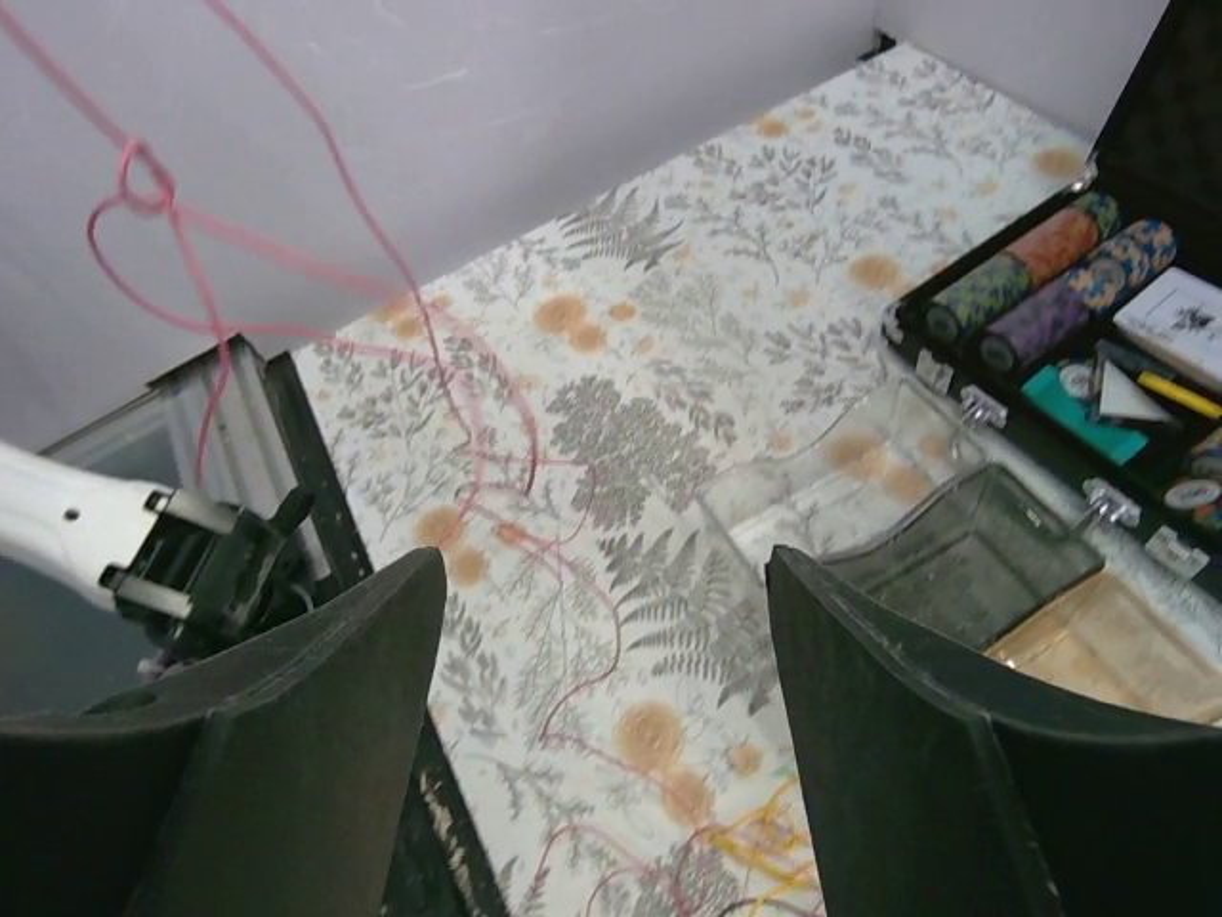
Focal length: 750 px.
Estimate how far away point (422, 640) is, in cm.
13.2
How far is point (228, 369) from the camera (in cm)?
69.6
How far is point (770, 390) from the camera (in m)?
0.569
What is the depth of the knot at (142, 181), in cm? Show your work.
Actual size ≈ 4.2 cm
Opposite edges: (124, 200), (161, 162)
Apparent size = √((161 − 124)² + (200 − 162)²) = 53 px
Distance from the camera = focal length × actual size / apparent size = 750 × 4.2 / 53 = 59.4 cm
